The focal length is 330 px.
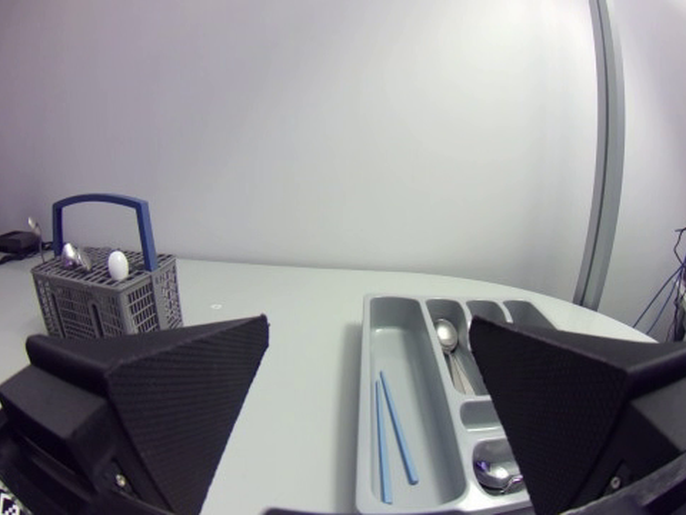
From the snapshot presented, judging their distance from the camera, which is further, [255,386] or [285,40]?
[285,40]

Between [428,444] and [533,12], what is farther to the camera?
[533,12]

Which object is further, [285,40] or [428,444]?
[285,40]

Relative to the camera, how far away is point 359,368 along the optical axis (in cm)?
40.8

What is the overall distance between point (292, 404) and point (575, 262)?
0.902 meters

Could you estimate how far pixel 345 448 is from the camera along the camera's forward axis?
27.2 centimetres

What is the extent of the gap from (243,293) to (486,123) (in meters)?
0.701

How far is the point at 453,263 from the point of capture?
82.0 centimetres

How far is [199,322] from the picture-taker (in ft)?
1.614

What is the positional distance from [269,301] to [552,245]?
76.9 centimetres

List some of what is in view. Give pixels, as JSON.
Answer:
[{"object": "spoon", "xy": [446, 336]}]

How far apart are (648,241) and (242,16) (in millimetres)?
1448

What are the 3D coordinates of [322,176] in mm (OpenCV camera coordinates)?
(-52, -195, 770)

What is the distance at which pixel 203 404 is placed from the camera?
0.218 feet

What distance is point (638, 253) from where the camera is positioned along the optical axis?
762 mm

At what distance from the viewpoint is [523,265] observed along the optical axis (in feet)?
2.668

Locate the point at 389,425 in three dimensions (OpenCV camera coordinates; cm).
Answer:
(4.4, 17.4, 30.2)

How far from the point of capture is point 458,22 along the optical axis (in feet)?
2.097
